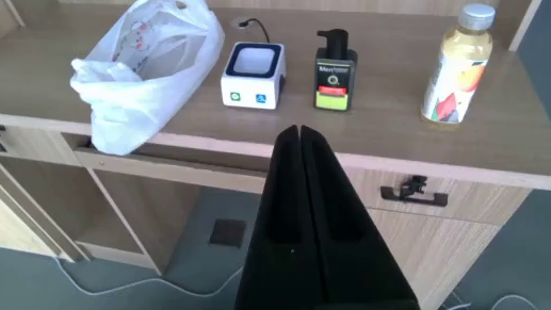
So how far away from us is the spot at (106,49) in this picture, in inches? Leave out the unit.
24
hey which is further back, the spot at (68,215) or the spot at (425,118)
spot at (68,215)
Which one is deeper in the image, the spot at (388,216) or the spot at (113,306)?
spot at (113,306)
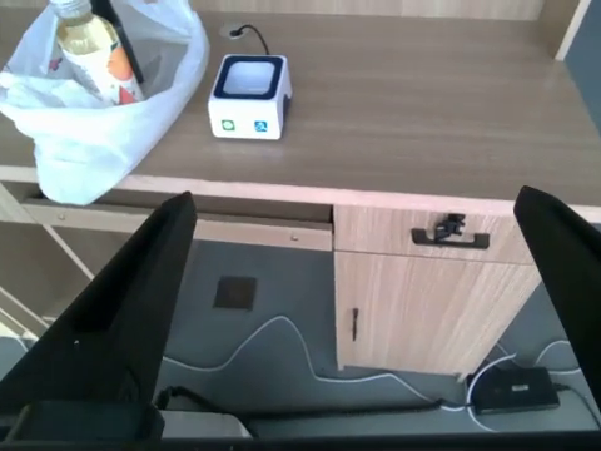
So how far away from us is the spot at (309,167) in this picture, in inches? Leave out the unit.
21
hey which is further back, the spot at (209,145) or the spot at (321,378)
spot at (321,378)
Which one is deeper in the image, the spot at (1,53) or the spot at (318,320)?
spot at (318,320)
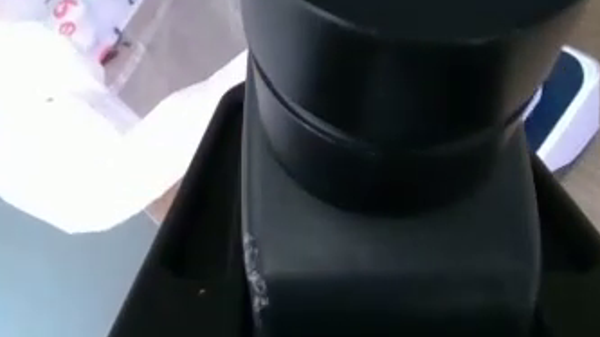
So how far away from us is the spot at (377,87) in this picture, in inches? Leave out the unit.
2
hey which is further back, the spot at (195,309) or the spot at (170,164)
spot at (170,164)
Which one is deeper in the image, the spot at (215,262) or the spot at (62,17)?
spot at (62,17)
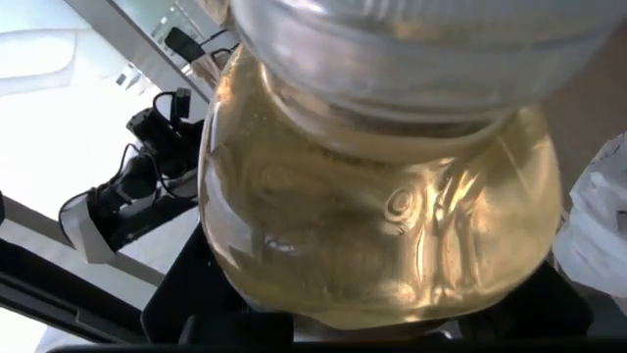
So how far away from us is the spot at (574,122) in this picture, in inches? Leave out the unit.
22
